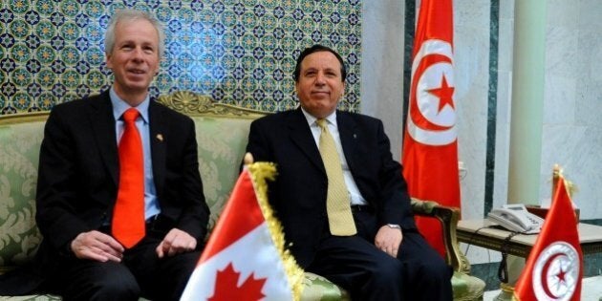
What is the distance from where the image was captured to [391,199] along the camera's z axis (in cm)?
276

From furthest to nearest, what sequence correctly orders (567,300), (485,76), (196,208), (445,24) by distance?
(485,76)
(445,24)
(196,208)
(567,300)

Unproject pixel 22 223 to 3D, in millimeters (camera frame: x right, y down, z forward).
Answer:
(-1138, 297, 2451)

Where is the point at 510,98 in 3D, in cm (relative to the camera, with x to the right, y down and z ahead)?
(143, -35, 409)

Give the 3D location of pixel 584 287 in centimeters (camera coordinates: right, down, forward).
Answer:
(201, 97, 425)

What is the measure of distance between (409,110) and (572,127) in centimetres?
171

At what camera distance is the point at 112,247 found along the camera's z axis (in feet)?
6.93

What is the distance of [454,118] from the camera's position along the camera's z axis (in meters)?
3.40

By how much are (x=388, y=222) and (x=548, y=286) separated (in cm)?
121

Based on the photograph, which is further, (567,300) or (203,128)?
(203,128)

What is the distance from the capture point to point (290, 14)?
343cm

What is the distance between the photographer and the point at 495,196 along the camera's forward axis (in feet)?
13.7

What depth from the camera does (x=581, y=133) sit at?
175 inches

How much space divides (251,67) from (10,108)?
1.24m

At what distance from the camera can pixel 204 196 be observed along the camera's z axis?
273cm

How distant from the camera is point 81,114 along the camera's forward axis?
2.36m

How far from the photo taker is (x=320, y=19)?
3.52 metres

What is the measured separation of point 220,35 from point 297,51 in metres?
0.46

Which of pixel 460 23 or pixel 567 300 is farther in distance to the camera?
pixel 460 23

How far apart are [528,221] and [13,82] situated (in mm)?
2589

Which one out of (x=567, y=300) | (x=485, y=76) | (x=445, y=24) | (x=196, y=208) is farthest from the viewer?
(x=485, y=76)

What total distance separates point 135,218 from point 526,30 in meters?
2.56

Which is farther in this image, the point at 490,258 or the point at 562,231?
the point at 490,258
